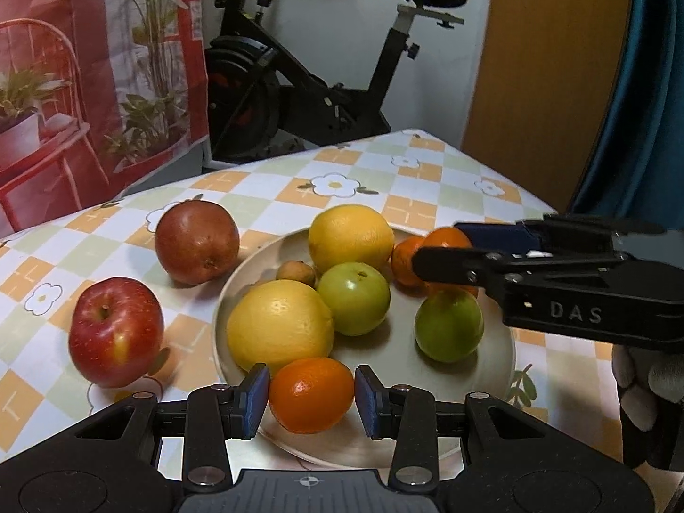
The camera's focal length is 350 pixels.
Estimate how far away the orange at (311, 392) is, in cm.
15.2
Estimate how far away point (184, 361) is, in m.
0.22
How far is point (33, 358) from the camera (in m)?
0.21
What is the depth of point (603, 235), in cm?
13.9
